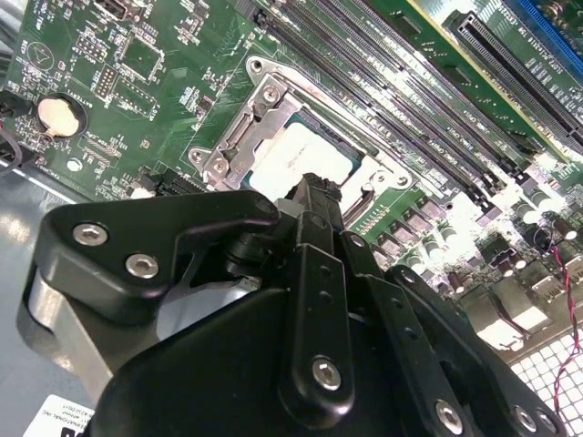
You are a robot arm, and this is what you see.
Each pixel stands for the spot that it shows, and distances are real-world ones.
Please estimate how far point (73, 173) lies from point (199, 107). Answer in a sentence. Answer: Point (199, 107) lies at a distance from point (73, 173) of about 85 millimetres.
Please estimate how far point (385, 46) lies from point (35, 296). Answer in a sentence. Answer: Point (35, 296) lies at a distance from point (385, 46) of about 155 millimetres.
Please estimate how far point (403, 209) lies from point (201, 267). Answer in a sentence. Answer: Point (201, 267) lies at a distance from point (403, 209) of about 132 millimetres.
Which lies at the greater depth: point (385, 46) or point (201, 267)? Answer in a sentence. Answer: In this photo, of point (385, 46) and point (201, 267), the more distant one is point (385, 46).
